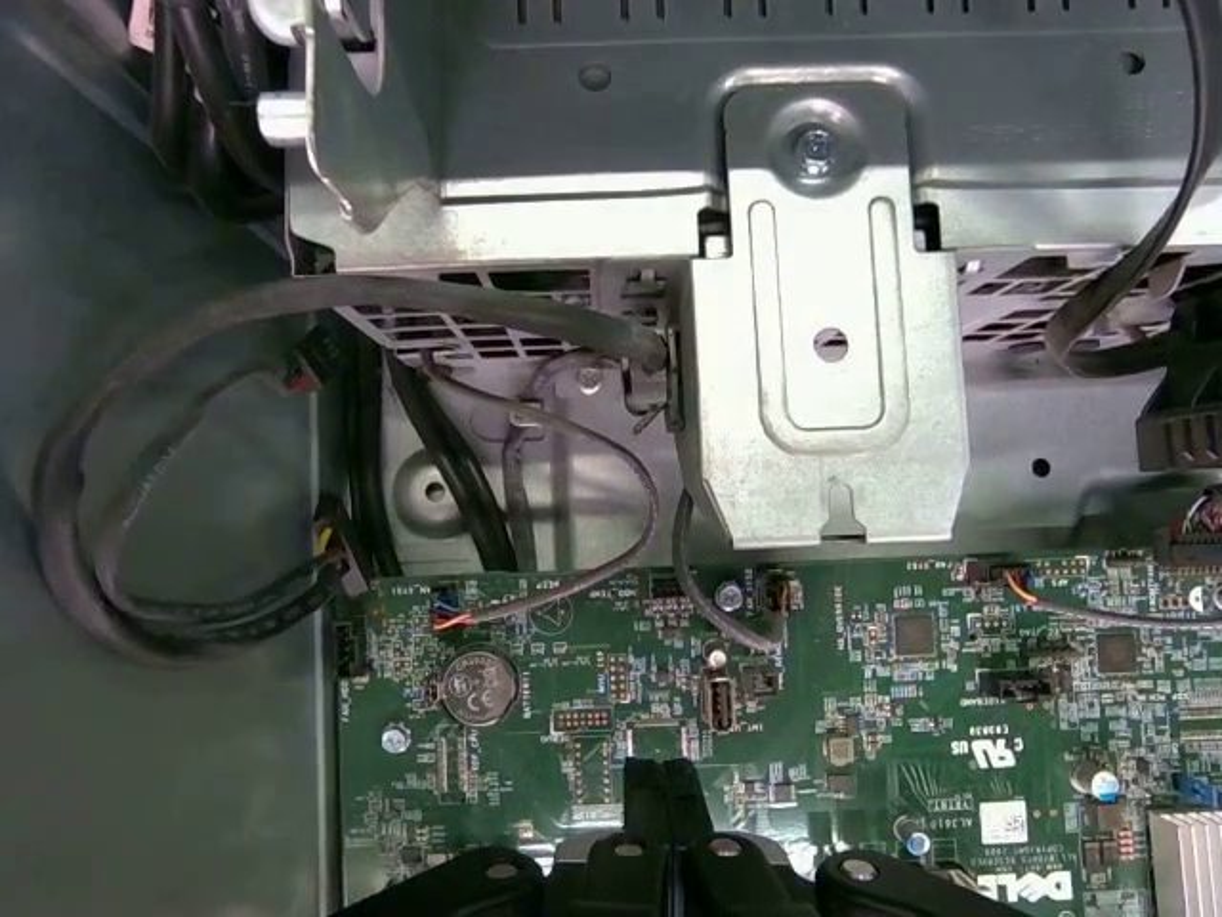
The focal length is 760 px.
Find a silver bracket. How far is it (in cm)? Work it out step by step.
Location: (825, 363)
Edge pixels: (806, 85), (828, 539)
Size in pixels = sqrt((828 - 806)**2 + (539 - 85)**2) = 455 px
Actual size ~ 8.3 cm
Depth = focal length * actual size / size in pixels = 760 * 8.3 / 455 = 13.9 cm
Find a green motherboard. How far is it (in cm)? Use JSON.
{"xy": [936, 711], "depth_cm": 21.2}
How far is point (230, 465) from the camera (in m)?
0.16
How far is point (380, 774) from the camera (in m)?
0.21
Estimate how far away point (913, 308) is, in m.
0.14
